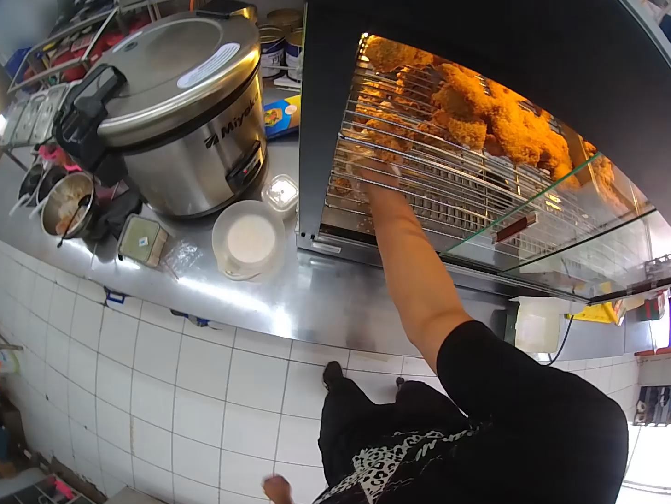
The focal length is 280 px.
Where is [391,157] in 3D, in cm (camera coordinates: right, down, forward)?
(8.4, -14.2, 40.4)

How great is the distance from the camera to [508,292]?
2.053 feet

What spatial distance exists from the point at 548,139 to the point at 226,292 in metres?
0.697

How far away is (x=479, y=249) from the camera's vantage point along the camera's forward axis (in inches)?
31.62

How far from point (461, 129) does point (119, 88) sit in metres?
0.517

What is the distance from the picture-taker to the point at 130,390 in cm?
117.0

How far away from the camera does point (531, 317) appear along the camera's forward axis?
2.046 ft

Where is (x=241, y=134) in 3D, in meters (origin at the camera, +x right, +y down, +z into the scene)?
(-0.202, -0.250, 0.545)

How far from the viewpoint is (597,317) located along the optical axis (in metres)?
0.683

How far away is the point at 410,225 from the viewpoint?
0.396 meters

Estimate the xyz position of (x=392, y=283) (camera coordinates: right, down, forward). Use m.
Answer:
(0.080, 0.044, 0.392)

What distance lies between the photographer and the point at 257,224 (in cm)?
59.7

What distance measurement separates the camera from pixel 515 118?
319 millimetres

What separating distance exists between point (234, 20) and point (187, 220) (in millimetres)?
484

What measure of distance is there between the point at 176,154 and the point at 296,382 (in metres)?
1.218

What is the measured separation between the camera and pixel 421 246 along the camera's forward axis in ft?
1.238
